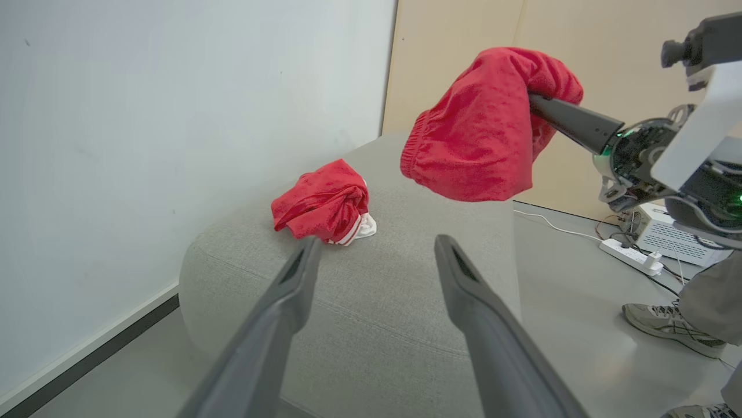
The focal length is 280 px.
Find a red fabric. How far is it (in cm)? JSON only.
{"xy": [320, 206], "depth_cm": 41.6}
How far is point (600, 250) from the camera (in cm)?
123.4
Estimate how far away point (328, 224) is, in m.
0.406
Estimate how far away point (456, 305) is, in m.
0.081
